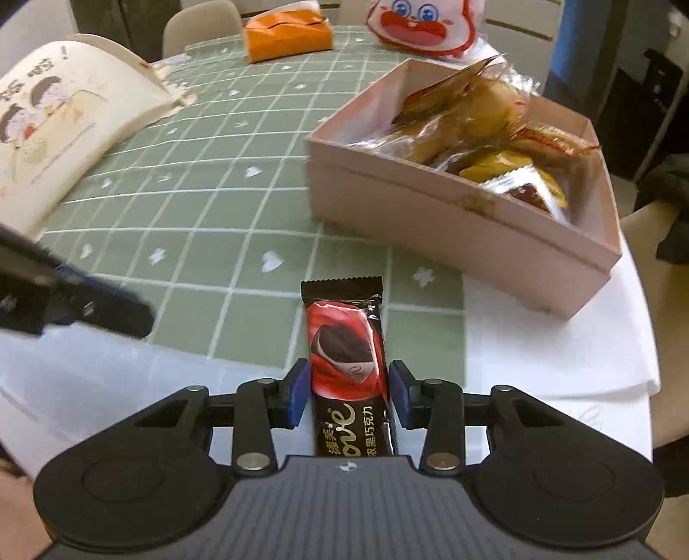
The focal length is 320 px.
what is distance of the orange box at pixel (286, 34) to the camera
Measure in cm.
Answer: It's roughly 40.9 centimetres from the lens.
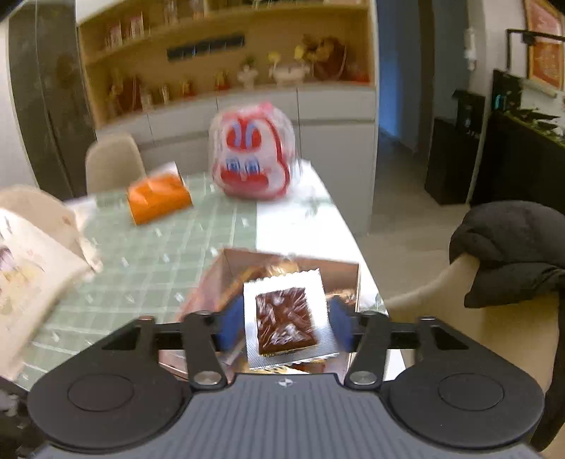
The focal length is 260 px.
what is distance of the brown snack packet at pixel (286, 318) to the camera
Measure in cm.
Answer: It's roughly 13.3 centimetres from the lens.
